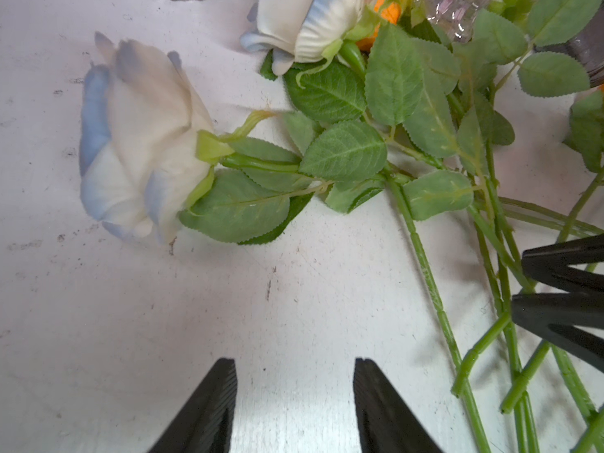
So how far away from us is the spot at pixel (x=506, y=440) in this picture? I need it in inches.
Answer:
About 7.6 in
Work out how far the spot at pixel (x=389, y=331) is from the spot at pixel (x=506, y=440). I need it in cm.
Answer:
About 11.1 cm
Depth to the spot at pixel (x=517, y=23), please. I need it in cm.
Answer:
About 25.6 cm
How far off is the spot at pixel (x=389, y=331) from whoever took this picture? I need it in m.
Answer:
About 0.175 m
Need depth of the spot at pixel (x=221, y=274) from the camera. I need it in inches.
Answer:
About 5.7 in
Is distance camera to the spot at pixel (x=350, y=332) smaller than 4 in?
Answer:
No
